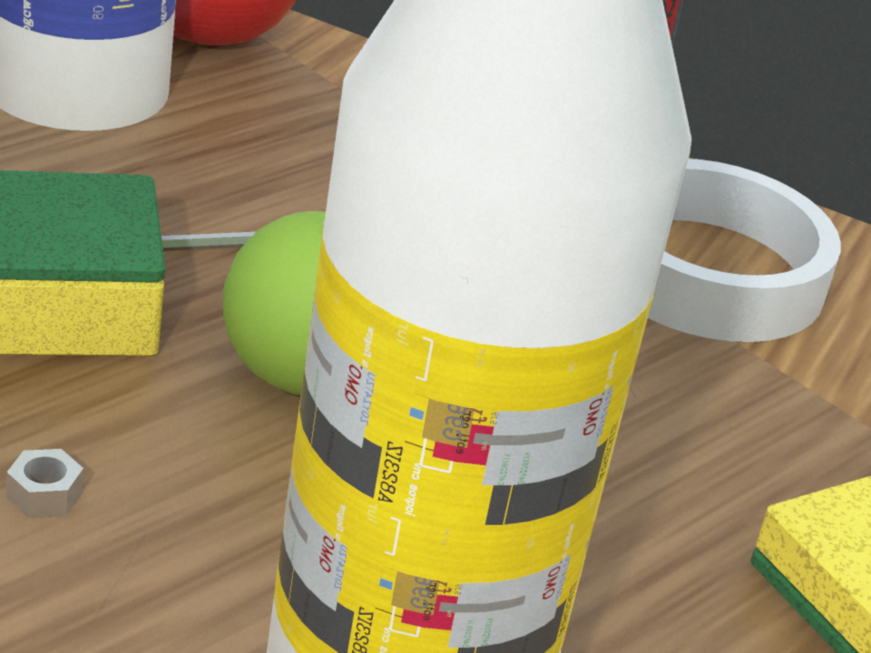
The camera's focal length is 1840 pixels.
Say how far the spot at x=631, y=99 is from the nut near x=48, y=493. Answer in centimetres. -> 24.7 centimeters
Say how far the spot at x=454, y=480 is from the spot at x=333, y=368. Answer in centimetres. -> 3.7 centimeters
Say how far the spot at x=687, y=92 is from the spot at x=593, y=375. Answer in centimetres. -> 191.4 centimeters
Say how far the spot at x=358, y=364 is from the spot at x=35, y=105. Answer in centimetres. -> 36.7 centimeters
